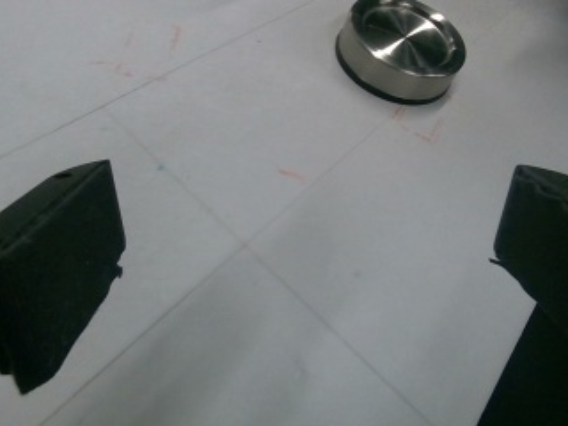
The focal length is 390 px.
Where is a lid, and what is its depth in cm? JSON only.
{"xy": [400, 48], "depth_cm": 21.2}
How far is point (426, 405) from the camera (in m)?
0.141
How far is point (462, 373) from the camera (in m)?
0.150
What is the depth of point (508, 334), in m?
0.163
